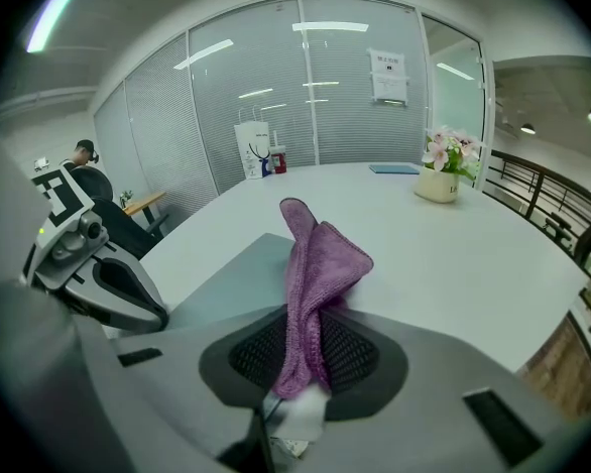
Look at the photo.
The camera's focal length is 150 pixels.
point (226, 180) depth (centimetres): 154.3
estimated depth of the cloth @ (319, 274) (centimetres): 10.6
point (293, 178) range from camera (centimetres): 63.6
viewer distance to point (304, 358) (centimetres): 9.2
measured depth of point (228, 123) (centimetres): 122.8
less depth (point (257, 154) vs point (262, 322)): point (262, 322)
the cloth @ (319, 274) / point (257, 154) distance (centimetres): 78.1
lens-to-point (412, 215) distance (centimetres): 25.5
